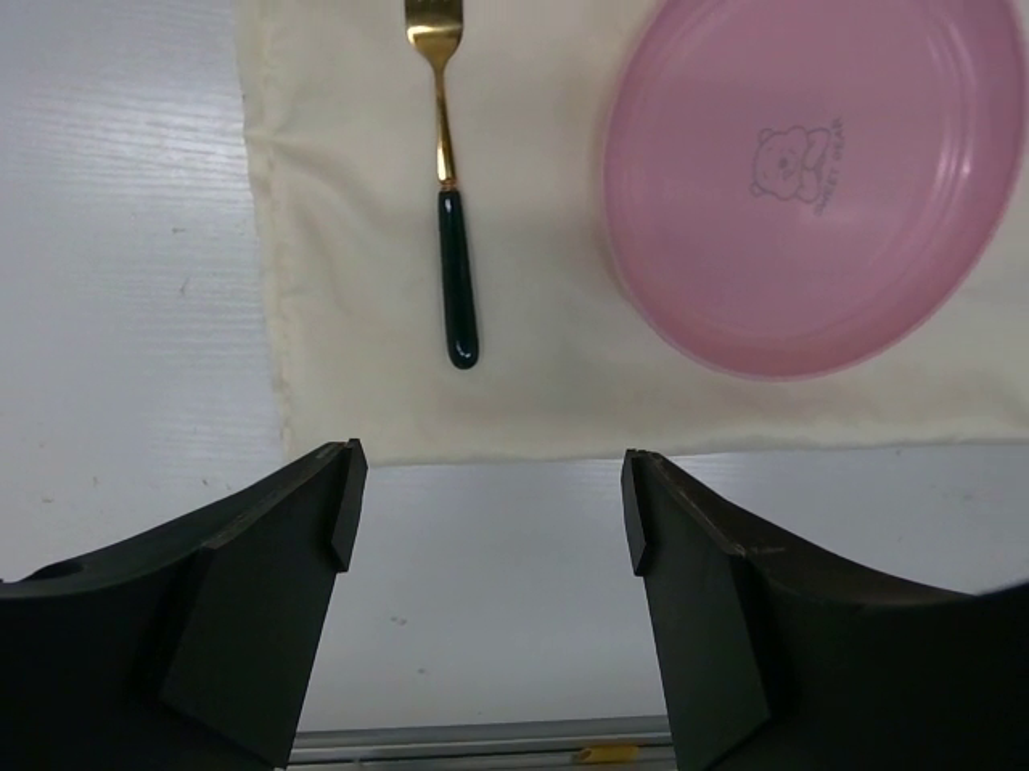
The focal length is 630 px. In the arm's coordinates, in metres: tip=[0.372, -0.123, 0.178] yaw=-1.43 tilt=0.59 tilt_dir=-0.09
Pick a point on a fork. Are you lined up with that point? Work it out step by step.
Fork: at (434, 23)
Going straight down, the gripper lands at: (454, 324)
Error right in the picture ≈ -0.004 m
Error up in the picture ≈ 0.126 m
Picture right, in the arm's axes = (cos(yaw), sin(yaw)) = (cos(-1.43), sin(-1.43)) = (0.140, -0.990)
Picture up, in the arm's axes = (-sin(yaw), cos(yaw)) = (0.990, 0.140)
Move = error right × picture right + error up × picture up = -0.004 × (0.140, -0.990) + 0.126 × (0.990, 0.140) = (0.124, 0.022) m
Target = tip + move = (0.372, -0.123) + (0.124, 0.022) = (0.496, -0.101) m
Length of the move = √(0.124² + 0.022²) = 0.126 m
Lined up (within 0.02 m)? 0.126 ≥ 0.02, so no
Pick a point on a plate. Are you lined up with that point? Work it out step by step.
Plate: at (812, 156)
Going straight down, the gripper lands at: (454, 324)
Error right in the picture ≈ 0.169 m
Error up in the picture ≈ 0.076 m
Picture right, in the arm's axes = (cos(yaw), sin(yaw)) = (cos(-1.43), sin(-1.43)) = (0.140, -0.990)
Picture up, in the arm's axes = (-sin(yaw), cos(yaw)) = (0.990, 0.140)
Move = error right × picture right + error up × picture up = 0.169 × (0.140, -0.990) + 0.076 × (0.990, 0.140) = (0.099, -0.157) m
Target = tip + move = (0.372, -0.123) + (0.099, -0.157) = (0.471, -0.280) m
Length of the move = √(0.099² + (-0.157)²) = 0.186 m
Lined up (within 0.02 m)? 0.186 ≥ 0.02, so no
